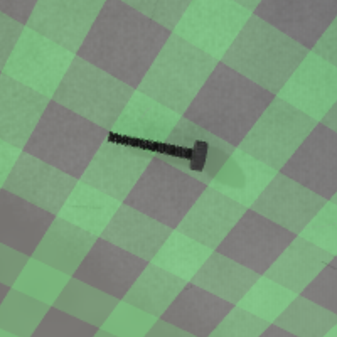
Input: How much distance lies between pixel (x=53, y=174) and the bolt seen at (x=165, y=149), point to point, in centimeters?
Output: 4.0
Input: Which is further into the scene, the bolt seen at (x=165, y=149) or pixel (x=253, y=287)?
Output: pixel (x=253, y=287)
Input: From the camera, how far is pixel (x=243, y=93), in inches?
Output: 8.9
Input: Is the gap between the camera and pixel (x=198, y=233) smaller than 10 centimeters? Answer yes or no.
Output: No.
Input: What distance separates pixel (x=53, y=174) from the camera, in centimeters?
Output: 23.9
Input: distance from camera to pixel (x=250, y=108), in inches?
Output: 9.0
